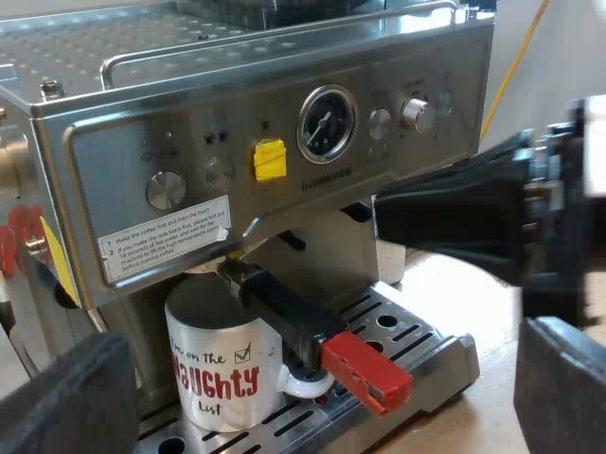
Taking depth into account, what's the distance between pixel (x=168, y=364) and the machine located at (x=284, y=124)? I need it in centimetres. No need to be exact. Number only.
24

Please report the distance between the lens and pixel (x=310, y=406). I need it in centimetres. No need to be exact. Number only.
44

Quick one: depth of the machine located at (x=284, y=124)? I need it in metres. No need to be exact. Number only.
0.31

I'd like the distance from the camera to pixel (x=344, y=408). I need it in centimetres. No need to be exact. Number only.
44

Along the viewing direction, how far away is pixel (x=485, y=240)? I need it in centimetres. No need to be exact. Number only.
25

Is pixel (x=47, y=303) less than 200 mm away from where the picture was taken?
no

